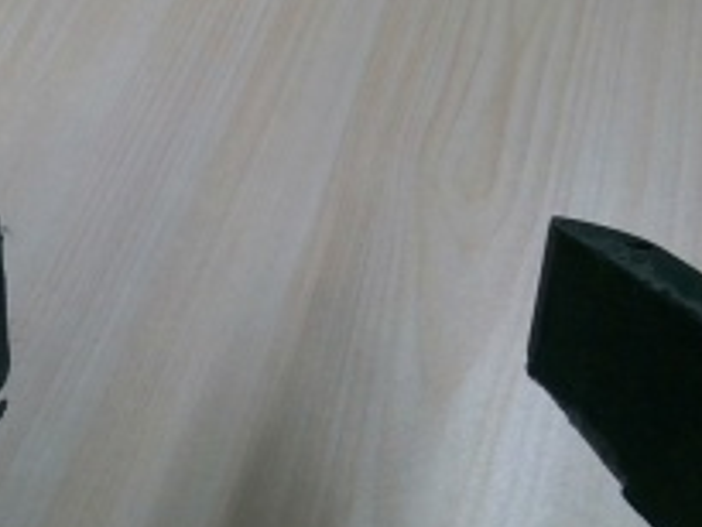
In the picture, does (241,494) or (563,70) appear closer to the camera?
(241,494)

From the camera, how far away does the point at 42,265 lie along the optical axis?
162mm

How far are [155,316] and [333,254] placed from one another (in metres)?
0.044

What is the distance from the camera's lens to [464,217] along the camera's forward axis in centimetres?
18.9

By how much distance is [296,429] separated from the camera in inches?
6.21

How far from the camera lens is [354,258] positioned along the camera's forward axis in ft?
0.584

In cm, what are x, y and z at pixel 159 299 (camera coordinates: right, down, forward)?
(-4.3, 0.8, 16.4)

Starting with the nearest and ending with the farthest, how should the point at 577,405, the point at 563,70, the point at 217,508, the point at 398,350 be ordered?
the point at 577,405, the point at 217,508, the point at 398,350, the point at 563,70

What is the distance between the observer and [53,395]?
0.150 m

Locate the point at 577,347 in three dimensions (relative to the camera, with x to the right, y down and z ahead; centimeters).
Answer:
(2.6, 1.0, 9.6)

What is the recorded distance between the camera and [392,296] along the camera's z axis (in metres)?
0.176

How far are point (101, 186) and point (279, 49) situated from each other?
64 mm

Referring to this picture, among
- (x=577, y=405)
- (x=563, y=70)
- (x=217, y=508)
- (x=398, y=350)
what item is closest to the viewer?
(x=577, y=405)

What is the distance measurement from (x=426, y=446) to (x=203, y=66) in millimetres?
111

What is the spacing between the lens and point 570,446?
0.552 feet

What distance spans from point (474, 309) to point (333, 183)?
0.146 feet

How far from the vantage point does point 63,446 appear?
146 millimetres

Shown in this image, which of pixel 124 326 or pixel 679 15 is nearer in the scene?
pixel 124 326

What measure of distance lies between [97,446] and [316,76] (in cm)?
11.1

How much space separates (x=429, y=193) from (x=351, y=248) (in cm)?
2.6

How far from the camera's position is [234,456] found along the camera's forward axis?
6.01 inches

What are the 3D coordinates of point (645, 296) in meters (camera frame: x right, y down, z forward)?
(0.030, 0.003, 0.085)

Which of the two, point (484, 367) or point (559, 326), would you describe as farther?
point (484, 367)
